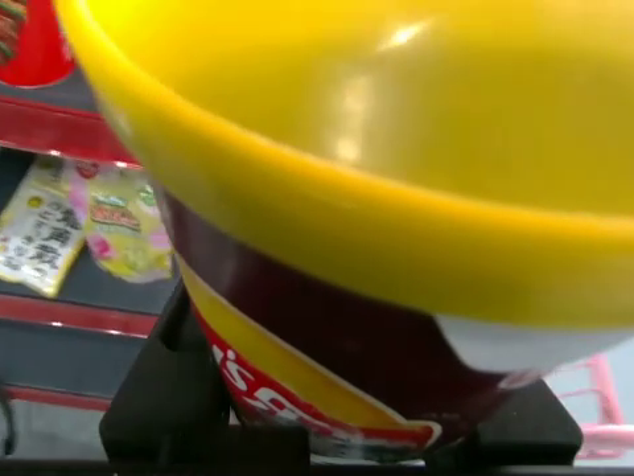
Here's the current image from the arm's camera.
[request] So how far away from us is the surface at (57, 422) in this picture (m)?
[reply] Looks like 0.929 metres.
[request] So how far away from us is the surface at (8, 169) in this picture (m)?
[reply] Looks like 0.723 metres.
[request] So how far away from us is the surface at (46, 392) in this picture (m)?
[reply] Looks like 0.911 metres.
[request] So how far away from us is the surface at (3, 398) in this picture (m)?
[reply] Looks like 0.906 metres.
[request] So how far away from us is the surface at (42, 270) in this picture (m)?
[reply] Looks like 0.636 metres.
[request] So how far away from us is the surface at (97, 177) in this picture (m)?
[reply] Looks like 0.570 metres.
